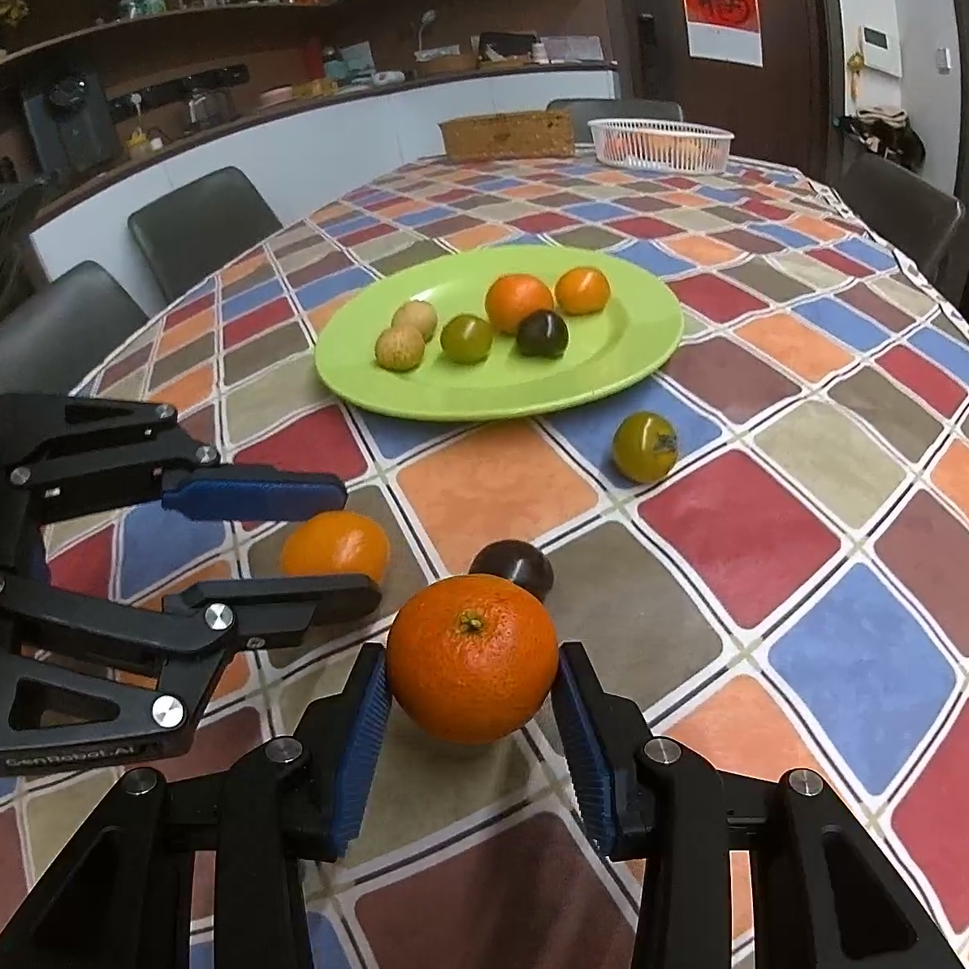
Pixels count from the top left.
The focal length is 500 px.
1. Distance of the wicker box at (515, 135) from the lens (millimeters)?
Looks like 737 millimeters.
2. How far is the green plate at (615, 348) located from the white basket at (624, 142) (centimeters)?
Looks like 68.6 centimeters.
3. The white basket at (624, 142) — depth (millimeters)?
630 millimeters.
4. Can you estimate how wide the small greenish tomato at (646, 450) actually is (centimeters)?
2.6 centimeters, roughly.
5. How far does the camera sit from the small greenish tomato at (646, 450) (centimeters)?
I'd estimate 18.3 centimeters.
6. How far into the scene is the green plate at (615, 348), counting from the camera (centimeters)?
24.5 centimeters or so.
